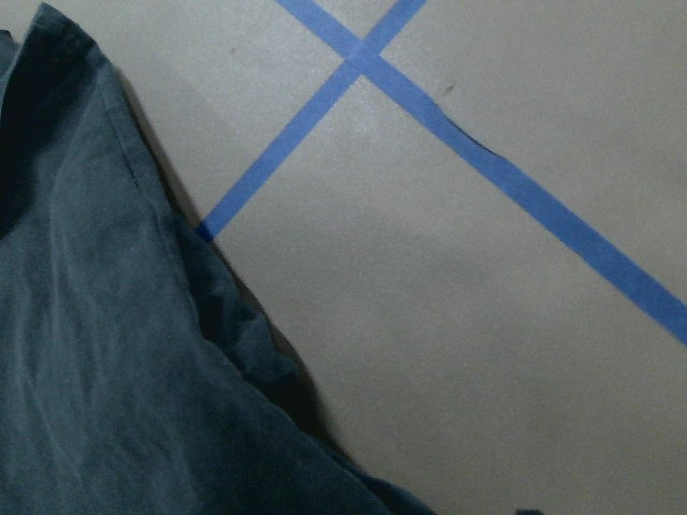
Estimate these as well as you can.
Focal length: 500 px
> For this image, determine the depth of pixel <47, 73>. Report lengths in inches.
The depth is 9.4 in.
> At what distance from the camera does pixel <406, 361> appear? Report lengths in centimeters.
Pixel <406, 361> sits about 17.7 cm away.
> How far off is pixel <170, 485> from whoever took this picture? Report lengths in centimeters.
It's about 17.6 cm away.
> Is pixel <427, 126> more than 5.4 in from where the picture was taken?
Yep.
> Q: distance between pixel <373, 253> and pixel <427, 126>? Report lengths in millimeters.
53 mm or so.
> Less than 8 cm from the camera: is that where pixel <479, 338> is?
Nope.
